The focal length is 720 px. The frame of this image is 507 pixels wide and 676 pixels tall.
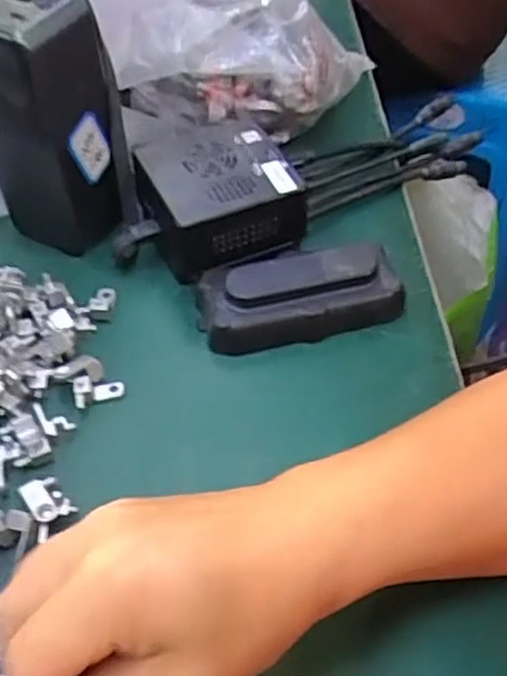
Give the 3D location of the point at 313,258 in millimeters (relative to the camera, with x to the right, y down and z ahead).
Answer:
(32, -42, 388)

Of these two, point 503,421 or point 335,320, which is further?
point 335,320

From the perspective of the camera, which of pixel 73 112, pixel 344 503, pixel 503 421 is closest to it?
pixel 344 503

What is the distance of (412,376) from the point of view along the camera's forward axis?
37.0 centimetres

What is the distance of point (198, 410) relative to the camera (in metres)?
0.366

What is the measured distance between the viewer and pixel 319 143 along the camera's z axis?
0.466m

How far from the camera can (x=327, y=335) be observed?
1.271ft

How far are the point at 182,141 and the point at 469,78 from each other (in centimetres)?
61.0

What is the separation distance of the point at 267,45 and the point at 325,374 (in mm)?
199

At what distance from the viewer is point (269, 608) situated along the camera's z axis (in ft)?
0.725

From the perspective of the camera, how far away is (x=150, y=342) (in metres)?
0.391

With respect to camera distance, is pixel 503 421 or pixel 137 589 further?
pixel 503 421

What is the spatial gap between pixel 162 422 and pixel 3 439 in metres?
0.076

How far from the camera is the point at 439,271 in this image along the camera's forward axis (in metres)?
0.675

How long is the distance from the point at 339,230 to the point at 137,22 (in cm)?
16.3

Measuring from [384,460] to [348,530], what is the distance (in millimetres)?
43

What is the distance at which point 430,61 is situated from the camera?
847 mm

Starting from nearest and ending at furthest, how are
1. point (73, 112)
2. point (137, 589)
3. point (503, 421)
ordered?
1. point (137, 589)
2. point (503, 421)
3. point (73, 112)

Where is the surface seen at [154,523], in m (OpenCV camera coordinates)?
(-0.031, 0.059, 0.227)

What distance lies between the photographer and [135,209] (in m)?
0.443

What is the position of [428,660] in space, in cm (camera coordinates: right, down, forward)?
(7.0, 12.9, 28.0)

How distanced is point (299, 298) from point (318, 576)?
7.02 inches

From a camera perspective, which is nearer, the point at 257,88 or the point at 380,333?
the point at 380,333
